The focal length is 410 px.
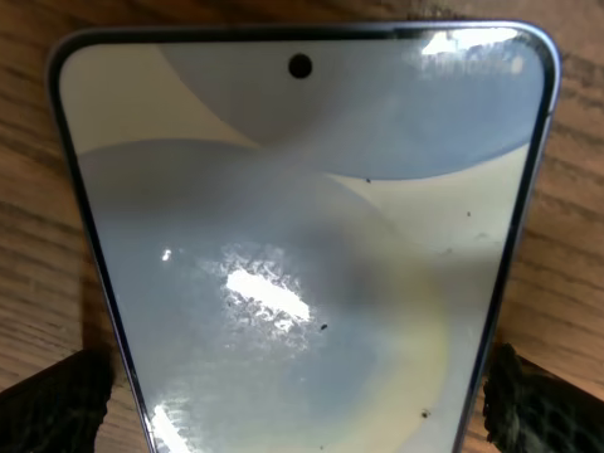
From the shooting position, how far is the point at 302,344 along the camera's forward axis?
0.083m

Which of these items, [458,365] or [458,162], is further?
[458,365]

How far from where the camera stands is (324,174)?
67 mm

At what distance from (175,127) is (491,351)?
0.279 feet

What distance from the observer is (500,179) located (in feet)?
0.222

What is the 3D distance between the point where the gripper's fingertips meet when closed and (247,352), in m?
0.017

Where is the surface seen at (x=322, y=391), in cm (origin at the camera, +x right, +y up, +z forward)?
(0.5, -3.6, 8.9)

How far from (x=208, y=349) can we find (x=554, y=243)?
0.074 meters

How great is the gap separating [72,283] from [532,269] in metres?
0.098

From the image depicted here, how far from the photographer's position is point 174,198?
6.8 centimetres

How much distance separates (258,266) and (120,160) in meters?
0.029

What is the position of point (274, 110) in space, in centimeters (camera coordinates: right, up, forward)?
(-0.4, 1.8, 6.2)

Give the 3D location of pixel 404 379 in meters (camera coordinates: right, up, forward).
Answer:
(0.022, -0.033, 0.088)

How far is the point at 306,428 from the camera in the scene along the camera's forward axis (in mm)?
94

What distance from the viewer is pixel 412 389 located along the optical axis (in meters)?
0.089

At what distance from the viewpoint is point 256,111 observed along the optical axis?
6.2 centimetres

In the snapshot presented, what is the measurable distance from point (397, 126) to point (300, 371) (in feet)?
0.177

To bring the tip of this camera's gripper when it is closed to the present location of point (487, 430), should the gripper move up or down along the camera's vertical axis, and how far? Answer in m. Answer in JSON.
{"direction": "down", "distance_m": 0.019}

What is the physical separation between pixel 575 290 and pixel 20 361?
0.129 m

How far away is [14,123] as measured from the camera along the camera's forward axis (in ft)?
0.233

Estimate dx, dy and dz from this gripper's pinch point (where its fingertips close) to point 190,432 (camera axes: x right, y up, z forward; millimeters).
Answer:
(-25, -15, 0)

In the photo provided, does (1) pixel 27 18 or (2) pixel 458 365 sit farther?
(2) pixel 458 365

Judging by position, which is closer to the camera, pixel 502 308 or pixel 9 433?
pixel 9 433

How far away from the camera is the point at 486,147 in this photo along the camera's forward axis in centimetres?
6.5

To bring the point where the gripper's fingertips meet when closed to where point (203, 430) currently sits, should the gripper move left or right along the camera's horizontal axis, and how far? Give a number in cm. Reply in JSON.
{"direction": "left", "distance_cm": 2.2}
